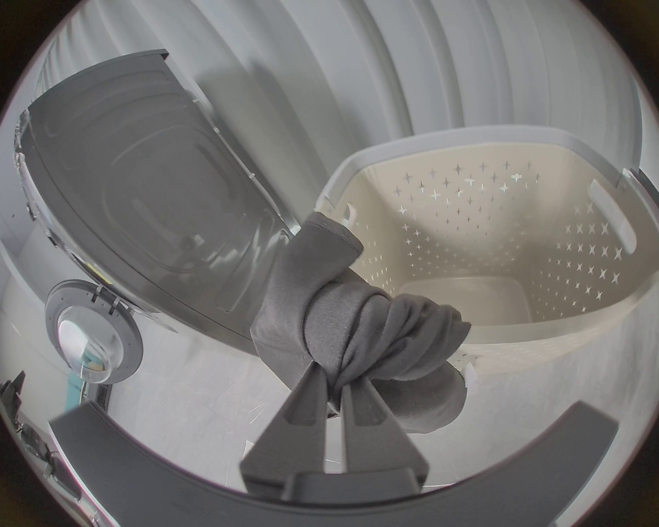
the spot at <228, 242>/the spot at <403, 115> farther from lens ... The spot at <403, 115>
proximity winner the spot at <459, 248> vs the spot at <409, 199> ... The spot at <409, 199>
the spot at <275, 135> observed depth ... 52 cm
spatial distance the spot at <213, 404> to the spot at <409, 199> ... 87 cm
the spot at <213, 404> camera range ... 47 cm
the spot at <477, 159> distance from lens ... 19 cm
